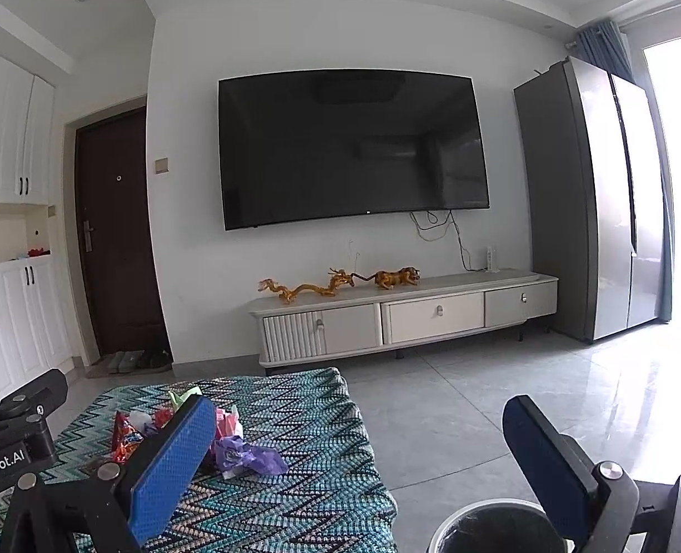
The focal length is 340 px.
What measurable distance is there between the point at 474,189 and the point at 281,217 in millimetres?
1168

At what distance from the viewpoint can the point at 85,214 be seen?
7.244 ft

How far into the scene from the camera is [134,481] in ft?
0.206

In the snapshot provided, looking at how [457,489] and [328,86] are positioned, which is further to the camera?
[328,86]

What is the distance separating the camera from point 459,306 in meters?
1.776

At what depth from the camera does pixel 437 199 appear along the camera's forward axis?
6.323 feet

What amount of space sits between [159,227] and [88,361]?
4.688ft

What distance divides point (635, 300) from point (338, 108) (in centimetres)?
223.3

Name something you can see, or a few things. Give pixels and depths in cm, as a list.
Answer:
- white media console (404,316): 173.3 cm
- wall-mounted television (351,147): 181.2 cm

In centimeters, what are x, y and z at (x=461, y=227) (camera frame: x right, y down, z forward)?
(74.8, -31.1, 203.0)

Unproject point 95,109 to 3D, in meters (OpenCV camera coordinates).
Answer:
(-1.912, -1.335, 1.913)

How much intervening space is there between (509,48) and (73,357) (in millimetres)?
4162

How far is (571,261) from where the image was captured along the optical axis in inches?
68.51

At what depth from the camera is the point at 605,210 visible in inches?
58.87

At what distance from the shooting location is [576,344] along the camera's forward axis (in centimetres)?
167.0

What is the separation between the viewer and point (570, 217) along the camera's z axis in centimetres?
170.6

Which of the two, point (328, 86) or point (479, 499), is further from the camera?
point (328, 86)

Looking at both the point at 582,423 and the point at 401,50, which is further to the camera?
the point at 401,50
